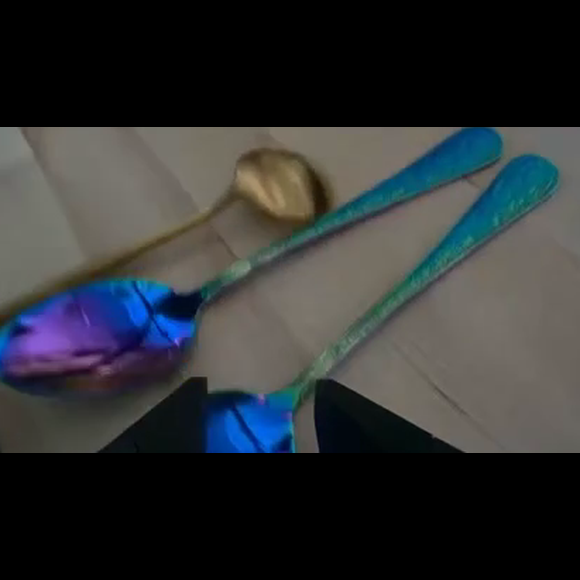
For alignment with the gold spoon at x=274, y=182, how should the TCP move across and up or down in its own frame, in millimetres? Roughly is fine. right 8 mm / up 47 mm
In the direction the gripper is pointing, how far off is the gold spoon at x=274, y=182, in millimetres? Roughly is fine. 87 mm
